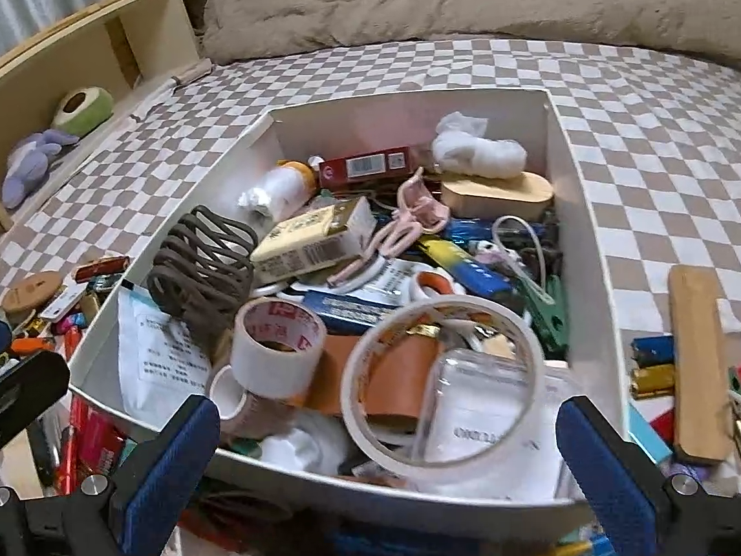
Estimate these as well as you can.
### Tell me the move, in the camera's own directions (left/right, up/down, forward/back), that brings the box at [384, 121] to where the brown leather case at [398, 377] is.
0.01 m right, 0.19 m down, 0.16 m back

### Is the white tape roll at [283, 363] more than 0.06 m wide from edge to edge? Yes or no?
no

### To bring the brown leather case at [398, 377] to the white tape roll, should the robot move it toward the left or the right side of the image?
left

### Image-space vertical direction needed to move the box at [384, 121] onto the white tape roll: up or down?
down

